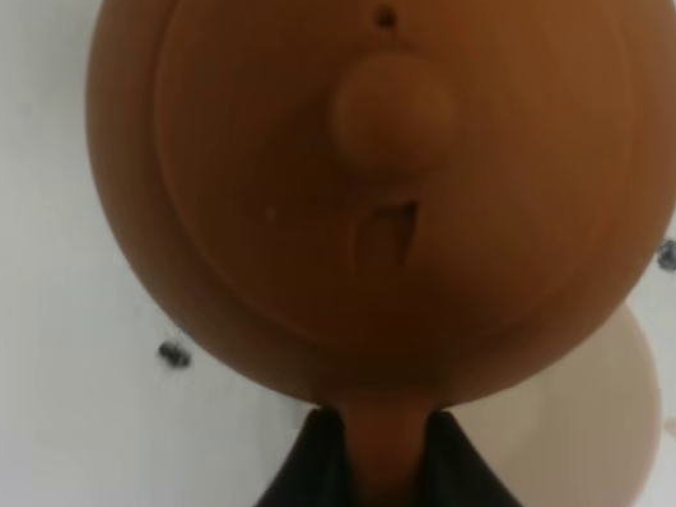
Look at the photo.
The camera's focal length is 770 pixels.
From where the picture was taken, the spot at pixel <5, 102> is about 27.3 centimetres away.
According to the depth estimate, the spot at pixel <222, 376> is 25.8 centimetres from the camera.
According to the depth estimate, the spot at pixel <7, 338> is 26.9 centimetres from the camera.
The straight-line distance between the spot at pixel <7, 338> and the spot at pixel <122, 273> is 4.6 centimetres.
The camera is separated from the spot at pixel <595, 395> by 24.2 centimetres.
